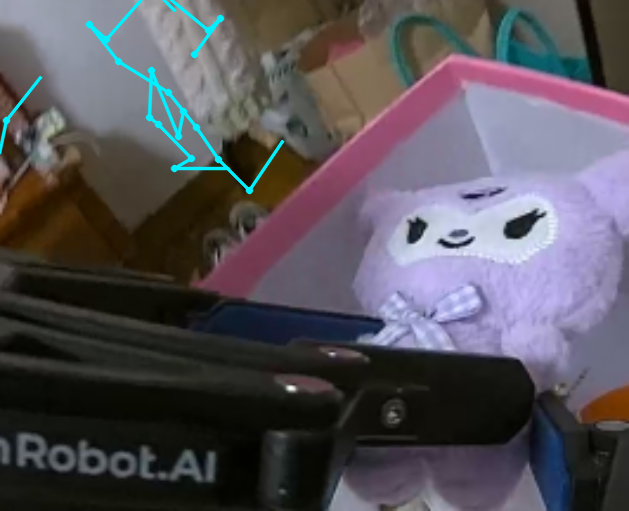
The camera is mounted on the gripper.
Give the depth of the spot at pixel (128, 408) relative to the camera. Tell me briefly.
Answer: I'd say 67 mm.
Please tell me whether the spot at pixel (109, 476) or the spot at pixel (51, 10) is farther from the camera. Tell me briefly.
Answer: The spot at pixel (51, 10), I'd say.
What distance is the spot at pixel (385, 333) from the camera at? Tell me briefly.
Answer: It's roughly 145 mm from the lens.
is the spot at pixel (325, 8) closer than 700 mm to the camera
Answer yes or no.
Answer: no
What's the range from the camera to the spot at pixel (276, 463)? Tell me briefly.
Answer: Its depth is about 74 mm.
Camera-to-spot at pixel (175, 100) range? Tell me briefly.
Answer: 1472 mm or so.
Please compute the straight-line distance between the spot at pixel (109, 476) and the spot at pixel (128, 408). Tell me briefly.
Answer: Approximately 8 mm.
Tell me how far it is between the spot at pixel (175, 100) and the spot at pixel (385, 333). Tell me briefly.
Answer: It's about 1426 mm.
